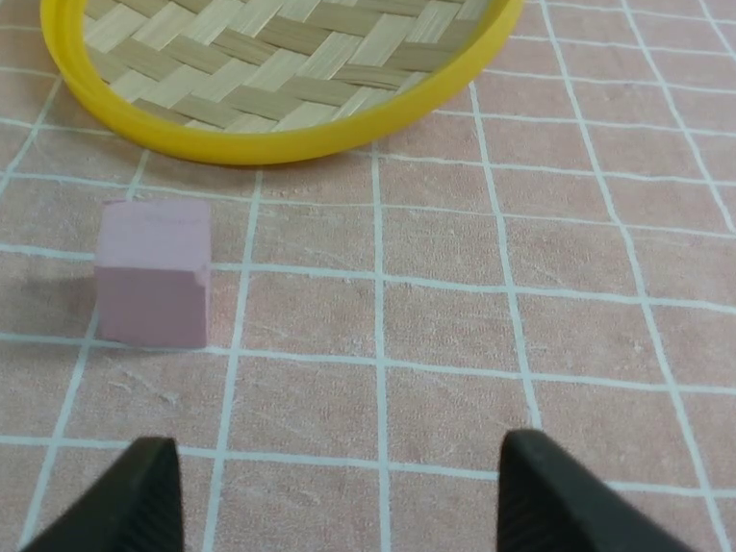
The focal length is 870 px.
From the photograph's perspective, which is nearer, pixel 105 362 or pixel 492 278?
pixel 105 362

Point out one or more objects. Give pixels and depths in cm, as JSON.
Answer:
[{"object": "pink cube", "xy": [153, 274], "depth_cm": 26.1}]

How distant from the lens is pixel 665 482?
0.266m

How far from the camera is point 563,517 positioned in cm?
9.4

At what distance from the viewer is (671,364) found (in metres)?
0.303

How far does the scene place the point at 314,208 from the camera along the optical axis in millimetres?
343

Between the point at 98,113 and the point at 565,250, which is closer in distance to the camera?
the point at 565,250

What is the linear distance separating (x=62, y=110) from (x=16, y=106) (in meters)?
0.020

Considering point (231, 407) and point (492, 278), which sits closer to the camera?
point (231, 407)

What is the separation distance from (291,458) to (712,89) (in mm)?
304

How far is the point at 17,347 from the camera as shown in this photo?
275 mm

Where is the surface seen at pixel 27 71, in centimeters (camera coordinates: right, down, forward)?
(-15.7, -9.4, 39.3)

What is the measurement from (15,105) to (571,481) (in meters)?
0.338

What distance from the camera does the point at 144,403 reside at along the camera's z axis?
0.870 ft

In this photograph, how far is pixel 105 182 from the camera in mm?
341

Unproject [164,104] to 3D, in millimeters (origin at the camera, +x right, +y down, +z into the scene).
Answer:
(-88, -75, 373)

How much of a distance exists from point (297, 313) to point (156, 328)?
0.050 m

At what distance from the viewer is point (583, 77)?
441mm
